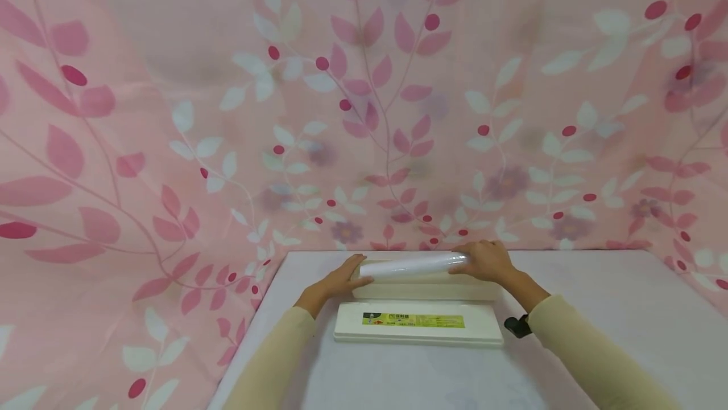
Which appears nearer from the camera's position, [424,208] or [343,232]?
[424,208]

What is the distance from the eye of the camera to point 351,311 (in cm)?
59.5

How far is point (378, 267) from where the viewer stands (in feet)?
2.099

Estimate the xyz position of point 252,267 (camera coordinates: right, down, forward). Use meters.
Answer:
(-0.281, 0.171, 0.658)

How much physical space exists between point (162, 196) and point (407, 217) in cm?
52.2

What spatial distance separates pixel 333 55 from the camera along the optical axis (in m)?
0.478

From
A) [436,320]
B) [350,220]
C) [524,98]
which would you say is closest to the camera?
[524,98]

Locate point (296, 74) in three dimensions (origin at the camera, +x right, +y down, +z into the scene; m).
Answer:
(-0.132, -0.274, 0.503)

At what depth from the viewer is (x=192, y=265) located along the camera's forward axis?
461mm

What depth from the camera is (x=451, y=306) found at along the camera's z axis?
1.897 ft

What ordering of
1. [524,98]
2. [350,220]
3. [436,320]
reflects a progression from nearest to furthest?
[524,98] → [436,320] → [350,220]

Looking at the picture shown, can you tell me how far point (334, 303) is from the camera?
67.6 centimetres

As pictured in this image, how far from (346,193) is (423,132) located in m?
0.251

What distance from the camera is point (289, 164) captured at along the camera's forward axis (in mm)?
643

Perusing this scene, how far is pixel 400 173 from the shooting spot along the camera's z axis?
0.629m

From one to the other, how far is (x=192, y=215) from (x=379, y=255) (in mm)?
437

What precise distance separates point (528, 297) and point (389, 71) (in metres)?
0.503

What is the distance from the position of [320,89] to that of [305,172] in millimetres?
221

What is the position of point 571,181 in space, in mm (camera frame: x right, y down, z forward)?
(461, -61, 598)

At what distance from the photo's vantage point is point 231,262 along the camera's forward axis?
574 millimetres

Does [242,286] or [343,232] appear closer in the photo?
[242,286]

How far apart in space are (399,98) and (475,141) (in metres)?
0.186
